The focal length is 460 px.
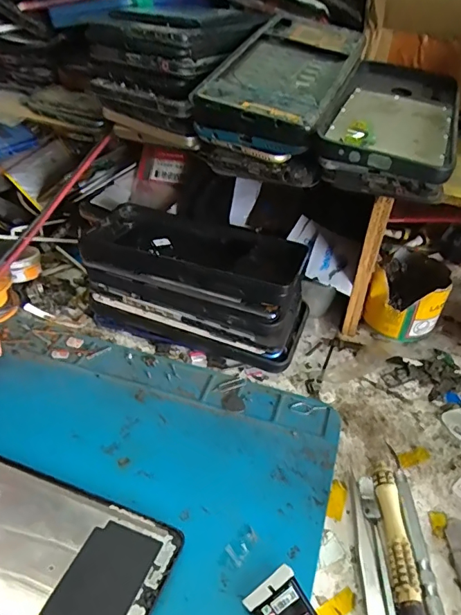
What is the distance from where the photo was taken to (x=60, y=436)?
30.9cm

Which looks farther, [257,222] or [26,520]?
[257,222]

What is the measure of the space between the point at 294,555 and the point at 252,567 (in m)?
0.025

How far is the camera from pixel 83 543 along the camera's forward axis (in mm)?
250

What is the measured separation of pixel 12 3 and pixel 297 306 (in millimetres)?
319

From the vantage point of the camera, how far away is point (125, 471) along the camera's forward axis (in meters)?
0.289

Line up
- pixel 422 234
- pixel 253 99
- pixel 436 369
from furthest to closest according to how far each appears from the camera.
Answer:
pixel 422 234 → pixel 436 369 → pixel 253 99

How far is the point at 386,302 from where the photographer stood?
1.232 ft

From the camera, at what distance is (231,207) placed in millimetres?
423

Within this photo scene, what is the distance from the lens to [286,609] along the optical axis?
0.730ft

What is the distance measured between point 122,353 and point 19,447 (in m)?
0.103

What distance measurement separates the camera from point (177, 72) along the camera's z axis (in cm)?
28.1

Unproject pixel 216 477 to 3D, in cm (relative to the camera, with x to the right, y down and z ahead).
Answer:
(-0.9, 10.8, 28.8)

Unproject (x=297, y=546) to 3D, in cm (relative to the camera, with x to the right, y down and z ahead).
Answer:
(3.9, 13.7, 25.5)

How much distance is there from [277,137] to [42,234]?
284 millimetres

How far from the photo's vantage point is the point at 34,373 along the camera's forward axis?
35.3 centimetres

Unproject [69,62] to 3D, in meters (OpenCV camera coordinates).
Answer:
(-0.127, -0.194, 0.377)

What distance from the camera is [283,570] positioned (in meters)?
0.242

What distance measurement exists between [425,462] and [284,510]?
10.7 centimetres

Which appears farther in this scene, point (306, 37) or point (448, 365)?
point (448, 365)

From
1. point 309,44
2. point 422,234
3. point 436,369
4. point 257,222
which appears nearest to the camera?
point 309,44

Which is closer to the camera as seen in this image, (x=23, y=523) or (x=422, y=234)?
(x=23, y=523)

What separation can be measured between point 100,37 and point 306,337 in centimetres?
26.2
